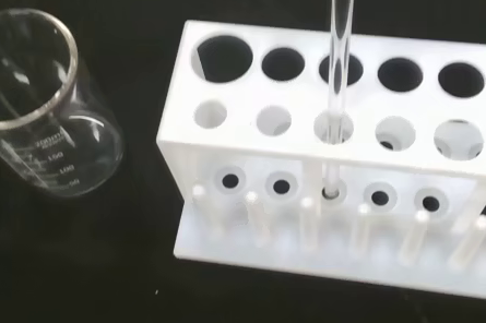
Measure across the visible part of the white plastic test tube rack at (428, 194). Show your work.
Real size ≈ 13.0 cm
Edge pixels: (376, 282), (405, 40)
Apparent size = √((405 - 376)² + (282 - 40)²) = 244 px
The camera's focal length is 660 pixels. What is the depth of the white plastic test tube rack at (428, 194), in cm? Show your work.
Depth = focal length · real size / apparent size = 660 · 13.0 / 244 = 35.2 cm
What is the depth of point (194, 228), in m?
0.376
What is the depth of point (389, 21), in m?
0.439
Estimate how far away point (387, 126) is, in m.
0.316
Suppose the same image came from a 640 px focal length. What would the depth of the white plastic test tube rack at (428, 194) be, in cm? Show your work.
Depth = focal length · real size / apparent size = 640 · 13.0 / 244 = 34.1 cm
